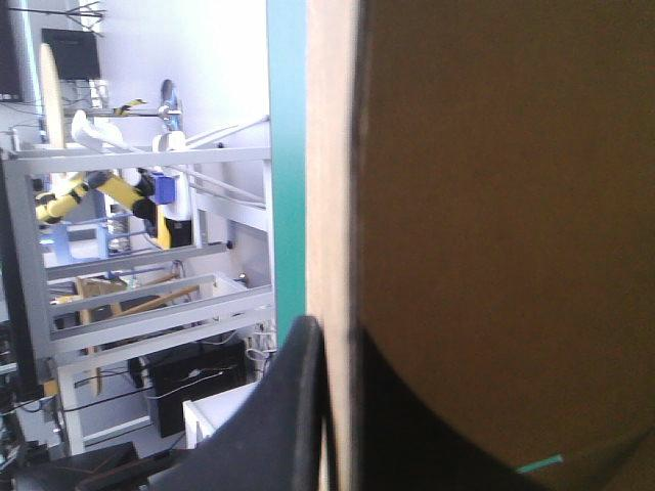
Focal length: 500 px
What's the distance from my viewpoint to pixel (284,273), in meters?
0.56 meters
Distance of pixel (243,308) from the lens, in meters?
2.16 meters
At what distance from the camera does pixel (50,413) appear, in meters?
2.17 meters
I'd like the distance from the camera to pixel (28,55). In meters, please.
4.83 meters
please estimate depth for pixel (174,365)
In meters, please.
2.47 meters
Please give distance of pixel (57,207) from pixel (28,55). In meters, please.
2.38 meters
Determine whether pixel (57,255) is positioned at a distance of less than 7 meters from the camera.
yes
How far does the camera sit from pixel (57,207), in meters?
3.30 meters
